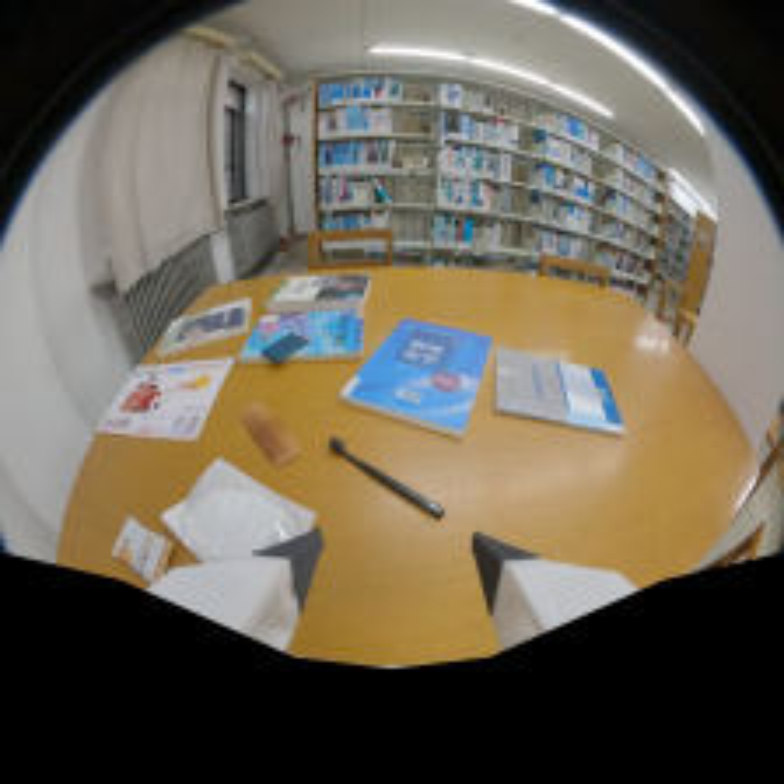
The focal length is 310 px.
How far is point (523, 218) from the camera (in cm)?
221.5
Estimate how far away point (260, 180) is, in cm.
294.0
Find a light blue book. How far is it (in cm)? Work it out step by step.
Location: (428, 376)
Endpoints: (374, 357), (478, 389)
Apparent size = sqrt((478 - 374)^2 + (389 - 357)^2) = 109 px
True size ≈ 19.7 cm
Depth = focal length * true size / apparent size = 310 * 19.7 / 109 = 56.0 cm
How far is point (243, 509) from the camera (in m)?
0.340
